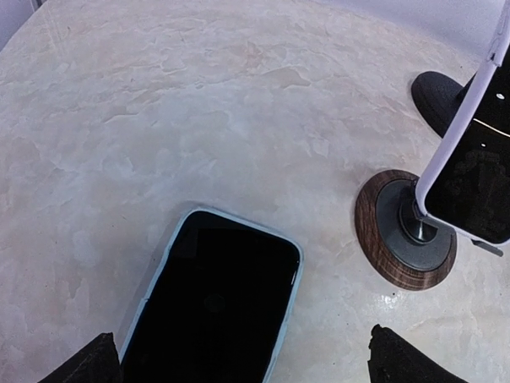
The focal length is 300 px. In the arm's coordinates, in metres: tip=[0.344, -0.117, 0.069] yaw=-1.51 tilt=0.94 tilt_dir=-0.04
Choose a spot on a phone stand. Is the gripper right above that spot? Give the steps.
Phone stand: at (411, 251)
Where the gripper would land: (230, 349)
Gap right in the picture ≈ 0.122 m
Gap up in the picture ≈ 0.052 m
Picture right, in the arm's axes = (cos(yaw), sin(yaw)) = (cos(-1.51), sin(-1.51)) = (0.061, -0.998)
Picture up, in the arm's axes = (-sin(yaw), cos(yaw)) = (0.998, 0.061)
Move = gap right × picture right + gap up × picture up = 0.122 × (0.061, -0.998) + 0.052 × (0.998, 0.061) = (0.059, -0.119) m
New position = tip + move = (0.344, -0.117) + (0.059, -0.119) = (0.403, -0.236) m
Distance to move = √(0.059² + (-0.119)²) = 0.133 m
Lined up (within 0.02 m)? 0.133 ≥ 0.02, so no
